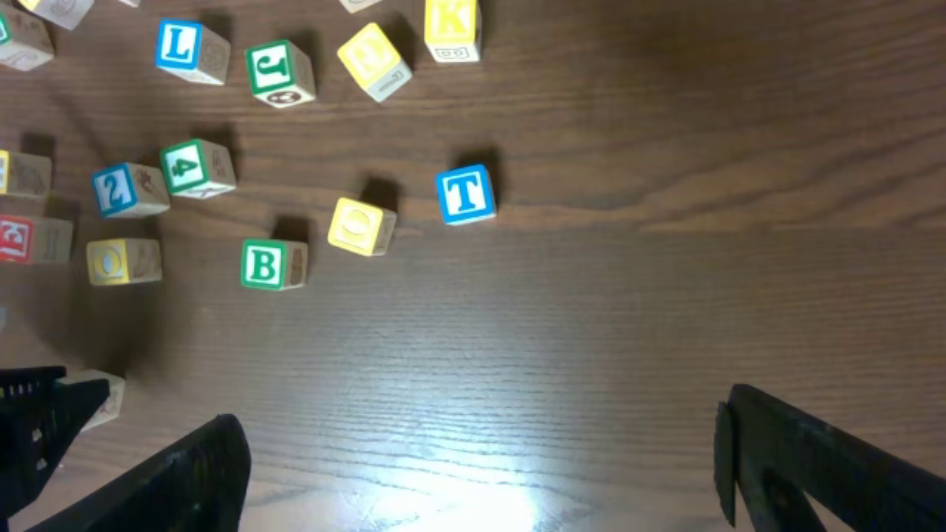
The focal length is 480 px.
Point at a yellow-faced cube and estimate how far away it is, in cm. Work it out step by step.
Position in the image: (362, 222)
Endpoints: (355, 251), (368, 204)
Apparent span = √((368 − 355)² + (251 − 204)²) = 49 px
Physical span ≈ 3.0 cm
Depth = focal length × physical span / apparent span = 480 × 3.0 / 49 = 29.4 cm
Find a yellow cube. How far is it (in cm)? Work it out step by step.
Position in the image: (461, 31)
Endpoints: (426, 31), (481, 31)
Apparent span = 481 − 426 = 55 px
Physical span ≈ 3.2 cm
Depth = focal length × physical span / apparent span = 480 × 3.2 / 55 = 27.9 cm
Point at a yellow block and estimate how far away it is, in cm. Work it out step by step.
Position in the image: (370, 56)
Endpoints: (349, 72), (388, 40)
Apparent span = √((388 − 349)² + (72 − 40)²) = 50 px
Physical span ≈ 3.0 cm
Depth = focal length × physical span / apparent span = 480 × 3.0 / 50 = 28.8 cm
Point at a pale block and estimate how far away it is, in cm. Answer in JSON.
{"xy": [27, 50], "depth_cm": 33.7}
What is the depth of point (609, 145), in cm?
30.0
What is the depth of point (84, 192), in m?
0.354
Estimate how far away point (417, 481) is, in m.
0.327
